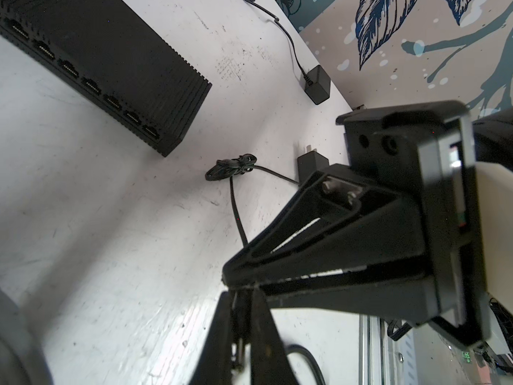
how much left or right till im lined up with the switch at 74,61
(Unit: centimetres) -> Approximately 9.5 cm left.
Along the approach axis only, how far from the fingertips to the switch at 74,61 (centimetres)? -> Close to 9.1 cm.
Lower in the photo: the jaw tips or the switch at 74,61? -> In the photo, the jaw tips appear lower than the switch at 74,61.
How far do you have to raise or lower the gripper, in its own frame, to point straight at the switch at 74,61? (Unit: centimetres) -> The gripper should go 7.3 cm up.
